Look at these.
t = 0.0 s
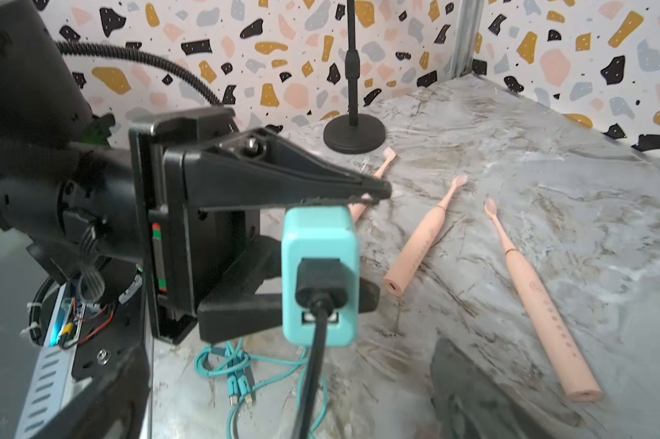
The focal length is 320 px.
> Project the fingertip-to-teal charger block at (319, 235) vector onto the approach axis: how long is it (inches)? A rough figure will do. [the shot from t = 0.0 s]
1
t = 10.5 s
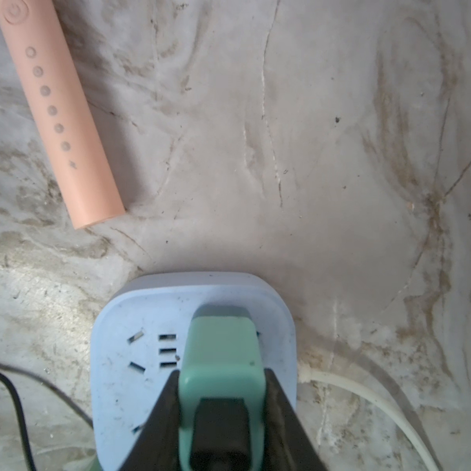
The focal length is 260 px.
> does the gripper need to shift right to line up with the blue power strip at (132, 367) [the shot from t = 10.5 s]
No.
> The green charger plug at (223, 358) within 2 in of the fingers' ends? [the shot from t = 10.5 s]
Yes.
